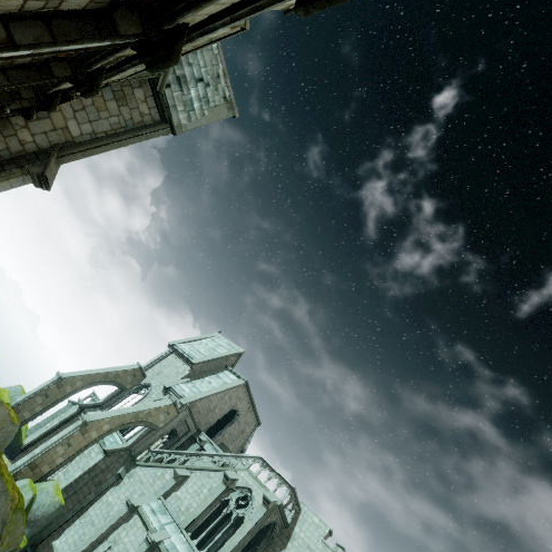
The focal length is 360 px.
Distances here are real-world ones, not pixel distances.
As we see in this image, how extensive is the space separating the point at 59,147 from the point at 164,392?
25.6 m

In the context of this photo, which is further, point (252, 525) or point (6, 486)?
point (252, 525)

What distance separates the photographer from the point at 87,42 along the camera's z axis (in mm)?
3890

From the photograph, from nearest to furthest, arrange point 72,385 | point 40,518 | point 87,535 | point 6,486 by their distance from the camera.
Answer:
point 6,486 < point 40,518 < point 87,535 < point 72,385

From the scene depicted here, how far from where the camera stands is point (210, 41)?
660cm

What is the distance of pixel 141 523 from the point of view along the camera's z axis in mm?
23187

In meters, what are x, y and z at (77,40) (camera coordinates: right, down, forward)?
(-2.21, -2.61, 3.81)

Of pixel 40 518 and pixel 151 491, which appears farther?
pixel 151 491

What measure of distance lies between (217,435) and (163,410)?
7997mm

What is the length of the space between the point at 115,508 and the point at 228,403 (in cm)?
1222

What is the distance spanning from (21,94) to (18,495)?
19500mm

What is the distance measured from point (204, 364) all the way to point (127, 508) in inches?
553

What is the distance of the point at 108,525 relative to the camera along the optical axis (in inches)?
902

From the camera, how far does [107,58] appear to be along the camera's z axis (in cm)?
571

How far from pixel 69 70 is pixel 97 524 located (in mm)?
28802

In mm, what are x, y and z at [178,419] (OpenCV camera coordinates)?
(-8368, 12096, 30717)

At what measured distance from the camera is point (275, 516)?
78.6ft

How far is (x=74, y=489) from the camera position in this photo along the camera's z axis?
26.0 m

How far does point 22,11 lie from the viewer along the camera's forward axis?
3417 millimetres

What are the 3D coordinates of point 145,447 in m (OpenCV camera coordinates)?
(-10.67, 13.86, 29.30)

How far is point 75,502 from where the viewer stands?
25630 mm

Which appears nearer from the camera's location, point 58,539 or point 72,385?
point 58,539

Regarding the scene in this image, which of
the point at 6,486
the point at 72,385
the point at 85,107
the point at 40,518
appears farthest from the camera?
the point at 72,385
